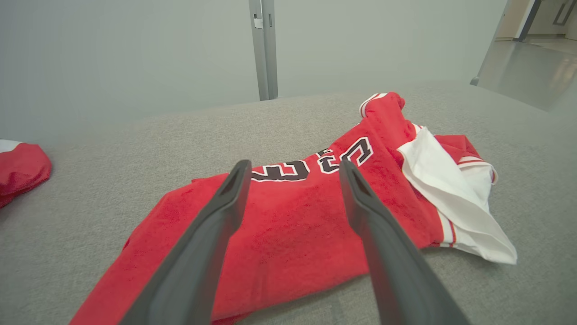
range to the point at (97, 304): 12cm.
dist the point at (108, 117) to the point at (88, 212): 60cm.
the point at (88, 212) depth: 22cm.
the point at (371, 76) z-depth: 86cm.
